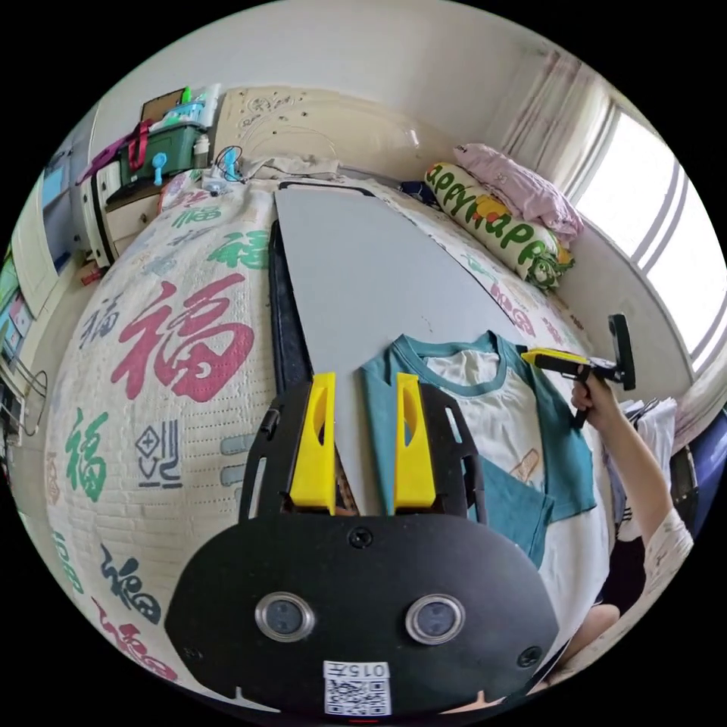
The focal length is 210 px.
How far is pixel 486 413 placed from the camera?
0.331 m

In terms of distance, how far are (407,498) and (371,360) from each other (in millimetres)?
266

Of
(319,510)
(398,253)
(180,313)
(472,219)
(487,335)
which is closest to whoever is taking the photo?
(319,510)

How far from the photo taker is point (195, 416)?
0.220 meters

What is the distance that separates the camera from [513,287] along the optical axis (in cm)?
87.8

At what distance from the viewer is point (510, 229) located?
3.181ft

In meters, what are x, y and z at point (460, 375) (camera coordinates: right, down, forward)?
(0.170, 0.009, 0.361)

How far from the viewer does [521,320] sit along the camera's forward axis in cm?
64.6

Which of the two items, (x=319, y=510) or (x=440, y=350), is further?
(x=440, y=350)

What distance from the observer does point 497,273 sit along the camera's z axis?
0.904 metres

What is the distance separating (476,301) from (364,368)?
1.458 feet

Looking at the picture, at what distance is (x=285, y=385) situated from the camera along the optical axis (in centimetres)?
27.3

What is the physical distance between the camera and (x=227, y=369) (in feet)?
0.883

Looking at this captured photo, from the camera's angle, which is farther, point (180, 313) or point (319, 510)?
point (180, 313)

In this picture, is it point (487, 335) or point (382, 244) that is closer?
point (487, 335)

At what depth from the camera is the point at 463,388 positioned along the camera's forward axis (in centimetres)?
34.4

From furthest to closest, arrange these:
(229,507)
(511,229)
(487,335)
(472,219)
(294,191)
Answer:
(472,219) → (511,229) → (294,191) → (487,335) → (229,507)

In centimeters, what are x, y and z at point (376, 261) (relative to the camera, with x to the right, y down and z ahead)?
(3.0, -28.1, 50.6)

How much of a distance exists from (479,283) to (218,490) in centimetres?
86.5

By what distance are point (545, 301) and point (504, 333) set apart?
3.510 ft

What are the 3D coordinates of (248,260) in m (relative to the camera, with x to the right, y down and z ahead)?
(-0.271, -0.254, 0.410)

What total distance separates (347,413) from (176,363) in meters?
0.271
